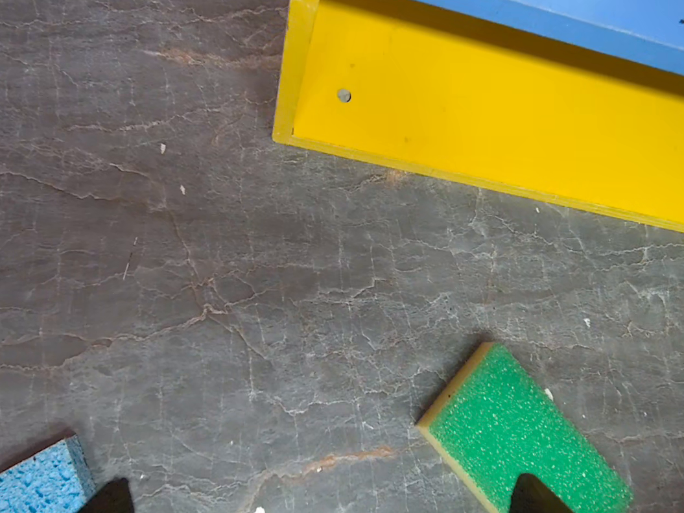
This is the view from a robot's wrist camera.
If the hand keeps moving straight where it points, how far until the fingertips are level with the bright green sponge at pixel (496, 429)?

12.1 centimetres

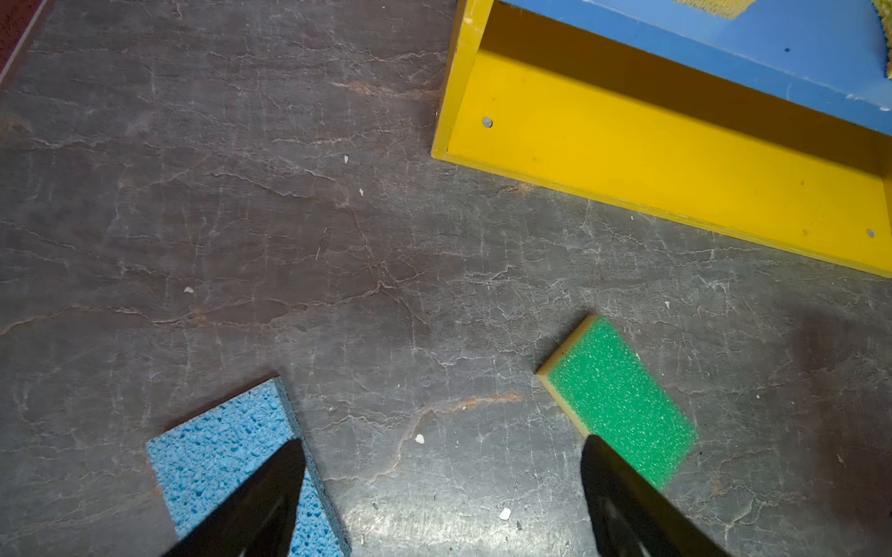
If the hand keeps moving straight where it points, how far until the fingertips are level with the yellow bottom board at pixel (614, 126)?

26.2 centimetres

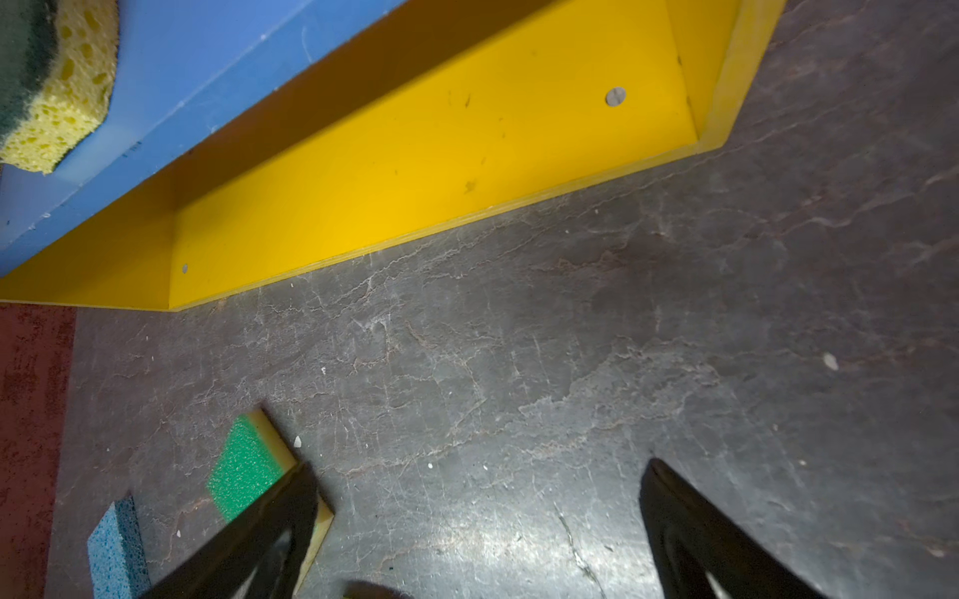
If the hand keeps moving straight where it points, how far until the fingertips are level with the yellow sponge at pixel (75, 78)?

7.9 centimetres

